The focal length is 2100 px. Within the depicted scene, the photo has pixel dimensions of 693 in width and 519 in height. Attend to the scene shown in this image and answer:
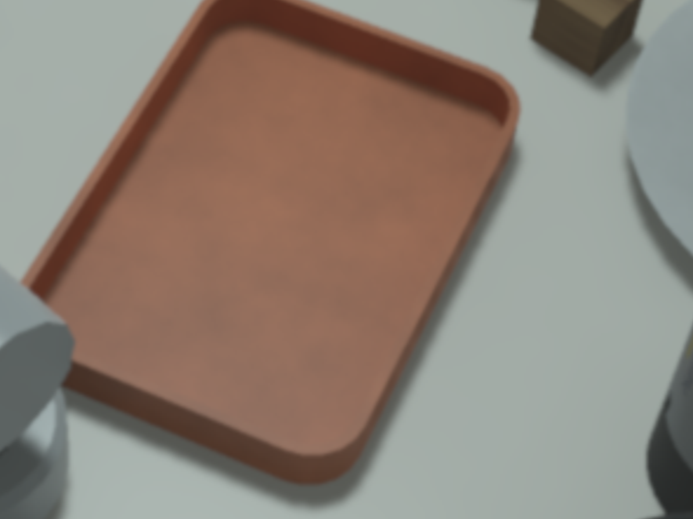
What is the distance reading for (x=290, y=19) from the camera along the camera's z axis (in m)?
0.925

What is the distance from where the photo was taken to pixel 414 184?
89.0cm

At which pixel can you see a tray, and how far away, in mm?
[276,228], 872 mm

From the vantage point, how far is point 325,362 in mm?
836

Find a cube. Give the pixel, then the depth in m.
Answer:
(588, 10), 0.912 m

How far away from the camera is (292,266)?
862mm

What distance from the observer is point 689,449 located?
30.44 inches

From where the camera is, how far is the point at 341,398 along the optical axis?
828 millimetres

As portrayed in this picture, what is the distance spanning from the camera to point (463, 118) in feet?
2.994

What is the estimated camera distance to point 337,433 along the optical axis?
32.22 inches
